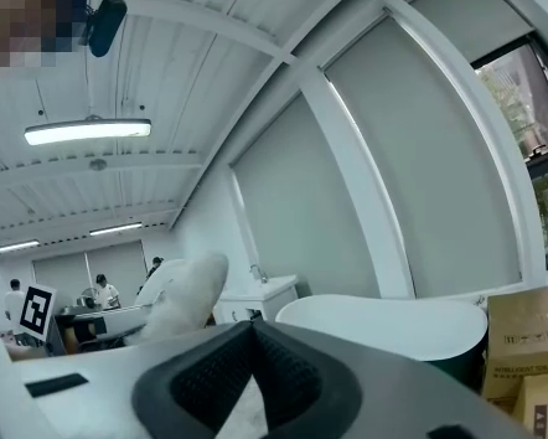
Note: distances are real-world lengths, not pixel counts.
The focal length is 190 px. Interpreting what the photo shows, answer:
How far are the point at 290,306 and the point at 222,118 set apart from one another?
2215 millimetres

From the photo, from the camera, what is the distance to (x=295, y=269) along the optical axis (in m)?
2.040

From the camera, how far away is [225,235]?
9.170 feet

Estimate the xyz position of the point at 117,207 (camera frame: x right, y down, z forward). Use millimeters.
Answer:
(-3136, -258, 3047)

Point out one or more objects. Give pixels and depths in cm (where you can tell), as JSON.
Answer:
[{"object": "duster", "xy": [180, 293]}, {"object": "bathtub", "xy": [393, 328], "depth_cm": 109.3}]

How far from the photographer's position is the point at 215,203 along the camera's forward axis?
2.906 meters

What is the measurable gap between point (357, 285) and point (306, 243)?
0.633 metres

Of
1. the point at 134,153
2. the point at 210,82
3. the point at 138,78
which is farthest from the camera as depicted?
the point at 134,153

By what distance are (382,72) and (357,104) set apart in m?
0.322

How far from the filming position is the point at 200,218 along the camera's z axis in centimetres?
343.1

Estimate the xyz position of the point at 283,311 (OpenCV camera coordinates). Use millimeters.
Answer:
(78, 696, 1331)

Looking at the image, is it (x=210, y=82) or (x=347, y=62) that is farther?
(x=210, y=82)

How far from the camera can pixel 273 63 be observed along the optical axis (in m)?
1.433

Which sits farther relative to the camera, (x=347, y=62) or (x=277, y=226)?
(x=277, y=226)

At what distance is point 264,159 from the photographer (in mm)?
2203

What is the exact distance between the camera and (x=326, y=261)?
1.737 m

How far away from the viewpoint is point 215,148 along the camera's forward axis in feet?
7.815

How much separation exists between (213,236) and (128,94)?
7.721ft
